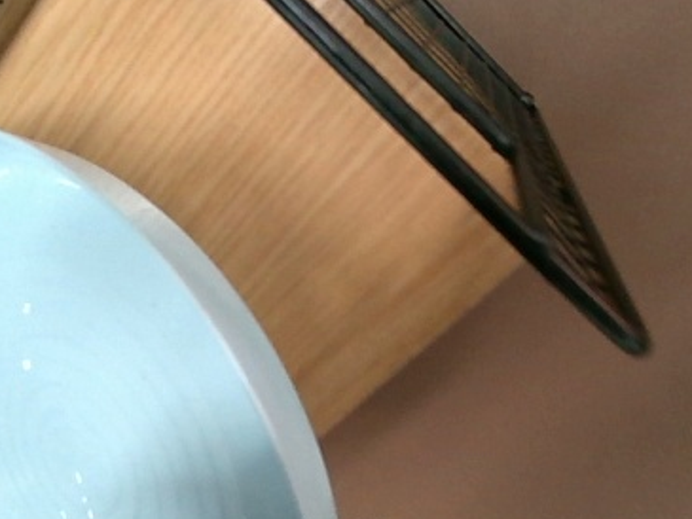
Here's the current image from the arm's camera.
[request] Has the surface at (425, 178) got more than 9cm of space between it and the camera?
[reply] yes
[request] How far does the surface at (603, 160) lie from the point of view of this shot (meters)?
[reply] 0.35m
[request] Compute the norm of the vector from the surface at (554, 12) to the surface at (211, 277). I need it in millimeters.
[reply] 251mm
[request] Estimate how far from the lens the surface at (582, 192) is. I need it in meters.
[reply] 0.36m
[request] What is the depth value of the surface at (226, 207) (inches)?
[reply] 8in
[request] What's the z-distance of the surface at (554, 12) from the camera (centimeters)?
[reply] 33cm
